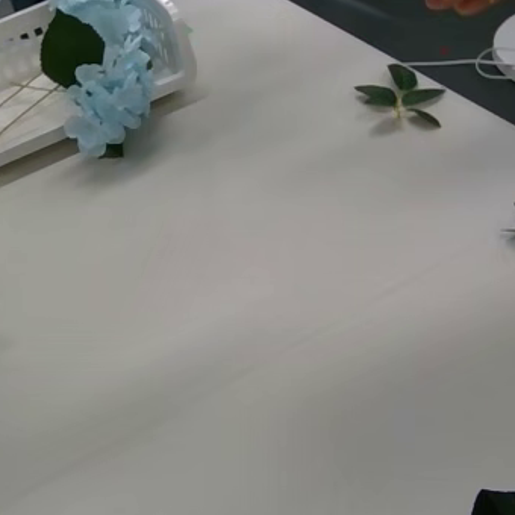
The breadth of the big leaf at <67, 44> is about 7cm.
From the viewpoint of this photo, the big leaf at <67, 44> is 76cm away.
